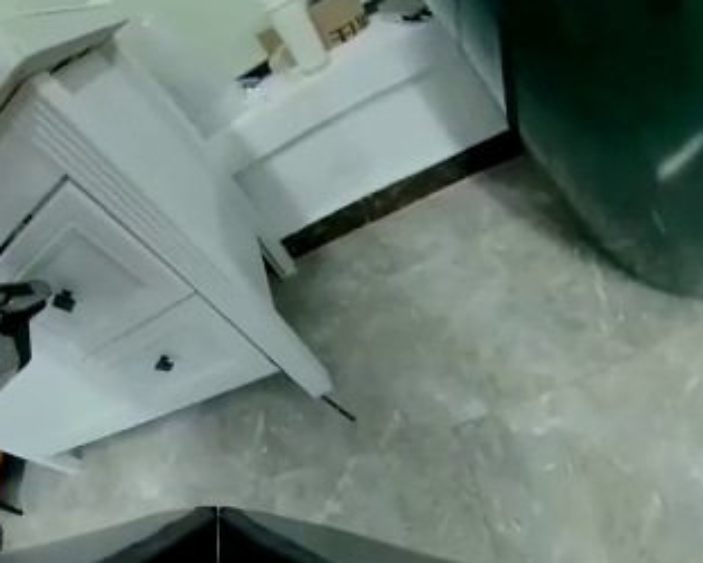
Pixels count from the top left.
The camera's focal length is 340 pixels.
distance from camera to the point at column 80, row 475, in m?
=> Estimated at 0.753 m.
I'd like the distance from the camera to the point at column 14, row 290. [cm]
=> The camera is 26.6 cm from the point at column 14, row 290.
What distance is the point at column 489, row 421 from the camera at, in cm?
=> That's 62.0 cm.
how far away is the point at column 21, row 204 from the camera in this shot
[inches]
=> I'd estimate 10.1 in.
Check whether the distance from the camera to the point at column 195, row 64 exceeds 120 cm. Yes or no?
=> No
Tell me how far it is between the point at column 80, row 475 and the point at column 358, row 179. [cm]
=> Close to 126.8 cm.
